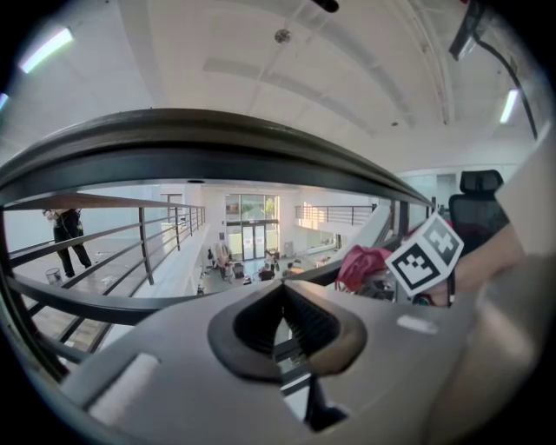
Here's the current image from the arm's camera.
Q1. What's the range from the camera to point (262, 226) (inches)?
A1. Approx. 316.5in.

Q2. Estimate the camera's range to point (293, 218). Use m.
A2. Approx. 8.714m.

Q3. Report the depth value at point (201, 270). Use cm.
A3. Approx. 353.2cm.

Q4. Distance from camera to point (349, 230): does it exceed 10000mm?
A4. No.

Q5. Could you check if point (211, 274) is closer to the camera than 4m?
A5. No.

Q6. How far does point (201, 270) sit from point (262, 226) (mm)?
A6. Approx. 4843mm.

